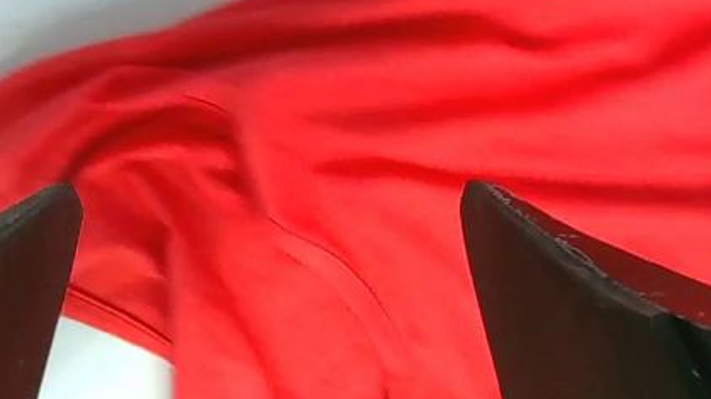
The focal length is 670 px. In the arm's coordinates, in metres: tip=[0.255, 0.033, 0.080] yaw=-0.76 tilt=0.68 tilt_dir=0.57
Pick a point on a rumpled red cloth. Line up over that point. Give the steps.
Rumpled red cloth: pixel (406, 133)
Going straight down, the gripper lands at: (230, 131)
Error right in the picture ≈ 0.059 m
Error up in the picture ≈ -0.004 m
Picture right, in the arm's axes = (cos(yaw), sin(yaw)) = (cos(-0.76), sin(-0.76)) = (0.725, -0.689)
Picture up, in the arm's axes = (-sin(yaw), cos(yaw)) = (0.689, 0.725)
Move = error right × picture right + error up × picture up = 0.059 × (0.725, -0.689) + (-0.004) × (0.689, 0.725) = (0.040, -0.044) m
New position = tip + move = (0.255, 0.033) + (0.040, -0.044) = (0.295, -0.011) m
Distance to move = √(0.040² + (-0.044)²) = 0.059 m
Lined up to begin with (within 0.02 m)? 0.059 ≥ 0.02, so no
